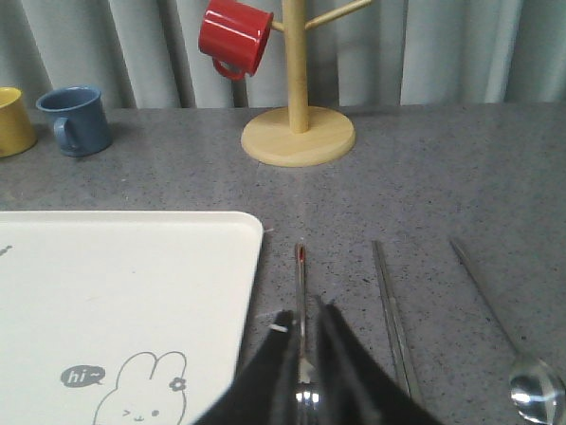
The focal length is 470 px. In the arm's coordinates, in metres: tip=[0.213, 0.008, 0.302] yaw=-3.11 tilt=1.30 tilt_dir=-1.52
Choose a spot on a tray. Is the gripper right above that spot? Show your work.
Tray: pixel (125, 304)
Spot straight below the gripper: below the picture
Offset right in the picture ~ -0.166 m
Offset up in the picture ~ 0.198 m
Picture right, in the arm's axes = (cos(yaw), sin(yaw)) = (cos(-3.11), sin(-3.11)) = (-1.000, -0.032)
Picture up, in the arm's axes = (-sin(yaw), cos(yaw)) = (0.032, -1.000)
Move = offset right * picture right + offset up * picture up = -0.166 * (-1.000, -0.032) + 0.198 * (0.032, -1.000) = (0.172, -0.193) m
Goal = tip + move = (0.213, 0.008) + (0.172, -0.193) = (0.385, -0.185) m
Length of the move = sqrt(0.172**2 + (-0.193)**2) = 0.259 m
Lined up (within 0.02 m)? 0.259 >= 0.02, so no
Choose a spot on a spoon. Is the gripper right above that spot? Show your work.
Spoon: pixel (538, 391)
Spot straight below the gripper: below the picture
Offset right in the picture ~ 0.137 m
Offset up in the picture ~ 0.109 m
Picture right, in the arm's axes = (cos(yaw), sin(yaw)) = (cos(-3.11), sin(-3.11)) = (-1.000, -0.032)
Picture up, in the arm's axes = (-sin(yaw), cos(yaw)) = (0.032, -1.000)
Move = offset right * picture right + offset up * picture up = 0.137 * (-1.000, -0.032) + 0.109 * (0.032, -1.000) = (-0.134, -0.113) m
Goal = tip + move = (0.213, 0.008) + (-0.134, -0.113) = (0.079, -0.105) m
Length of the move = sqrt((-0.134)**2 + (-0.113)**2) = 0.175 m
Lined up (within 0.02 m)? 0.175 >= 0.02, so no
